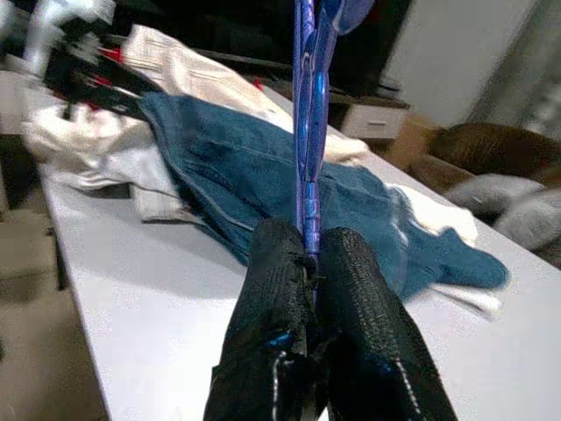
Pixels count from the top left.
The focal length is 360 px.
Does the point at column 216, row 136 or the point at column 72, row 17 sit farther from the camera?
the point at column 216, row 136
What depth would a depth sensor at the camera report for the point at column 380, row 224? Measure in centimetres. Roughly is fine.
44 cm
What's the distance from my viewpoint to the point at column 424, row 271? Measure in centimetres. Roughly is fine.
44 cm
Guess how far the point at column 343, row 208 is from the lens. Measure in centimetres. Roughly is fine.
42 cm
